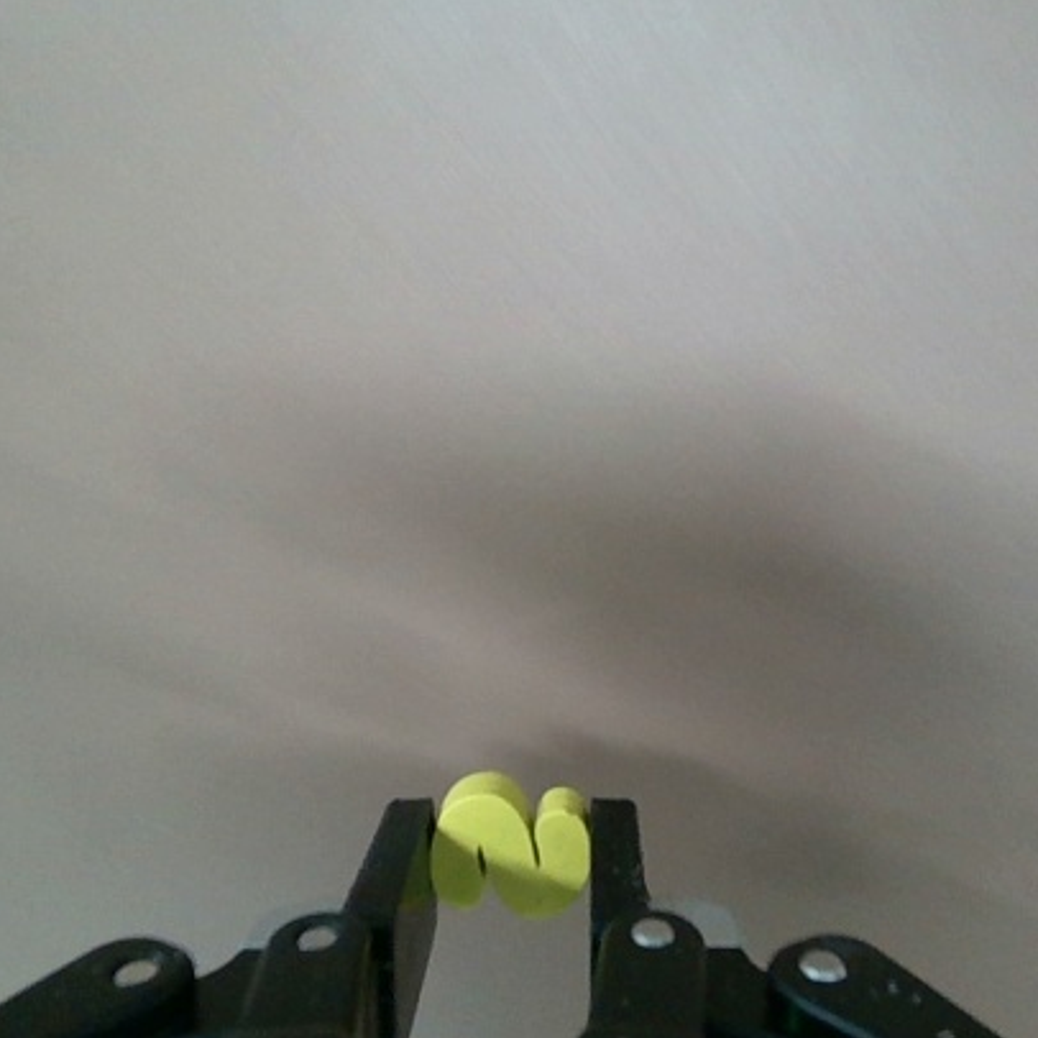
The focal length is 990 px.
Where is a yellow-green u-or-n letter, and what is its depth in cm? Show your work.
Position in the image: (530, 855)
Opposite edges: (434, 833), (588, 856)
Size in pixels = sqrt((588 - 434)**2 + (856 - 833)**2) = 156 px
Actual size ~ 2.3 cm
Distance from the camera = focal length * actual size / size in pixels = 990 * 2.3 / 156 = 14.6 cm
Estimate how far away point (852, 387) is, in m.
0.187
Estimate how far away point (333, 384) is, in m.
0.199
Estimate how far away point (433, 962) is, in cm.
22.3
